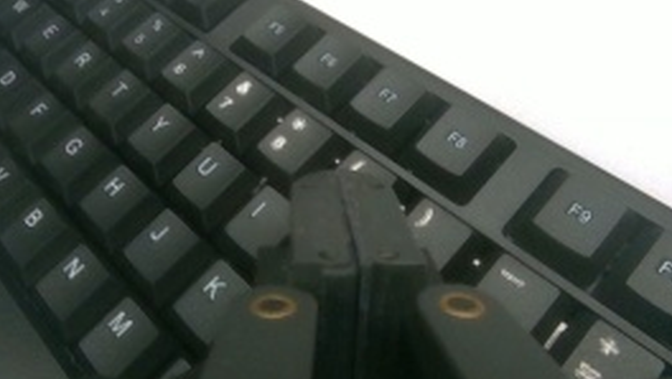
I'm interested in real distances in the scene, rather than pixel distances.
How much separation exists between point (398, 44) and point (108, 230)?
99mm

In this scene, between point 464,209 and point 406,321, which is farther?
point 464,209

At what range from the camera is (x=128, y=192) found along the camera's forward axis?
0.127m

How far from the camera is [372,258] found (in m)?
0.075

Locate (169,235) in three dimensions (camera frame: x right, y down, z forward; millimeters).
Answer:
(-37, 10, 120)

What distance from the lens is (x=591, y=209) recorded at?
11.1 centimetres

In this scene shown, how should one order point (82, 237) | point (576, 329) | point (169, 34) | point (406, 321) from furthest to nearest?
point (169, 34) > point (82, 237) > point (576, 329) > point (406, 321)

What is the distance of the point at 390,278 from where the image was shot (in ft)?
0.246

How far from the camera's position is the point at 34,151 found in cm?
13.8

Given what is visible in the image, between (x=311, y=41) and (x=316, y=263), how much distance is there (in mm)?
86

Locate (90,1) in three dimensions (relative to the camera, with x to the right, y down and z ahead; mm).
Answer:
(-75, -58, 162)

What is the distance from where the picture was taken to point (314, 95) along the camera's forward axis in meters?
0.135

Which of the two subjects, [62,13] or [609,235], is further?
[62,13]

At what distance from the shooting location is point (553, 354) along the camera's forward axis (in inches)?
3.96

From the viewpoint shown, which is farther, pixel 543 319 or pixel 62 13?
pixel 62 13

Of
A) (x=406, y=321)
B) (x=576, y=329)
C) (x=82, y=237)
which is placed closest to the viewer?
(x=406, y=321)

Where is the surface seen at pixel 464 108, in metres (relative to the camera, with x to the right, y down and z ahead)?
(0.029, -0.018, 0.128)

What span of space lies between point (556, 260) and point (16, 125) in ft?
0.444

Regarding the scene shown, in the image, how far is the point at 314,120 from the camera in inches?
5.09

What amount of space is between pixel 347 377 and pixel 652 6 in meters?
0.145

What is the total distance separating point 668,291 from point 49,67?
0.524 feet

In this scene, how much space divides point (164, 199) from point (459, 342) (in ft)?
0.281

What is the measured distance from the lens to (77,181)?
0.131m
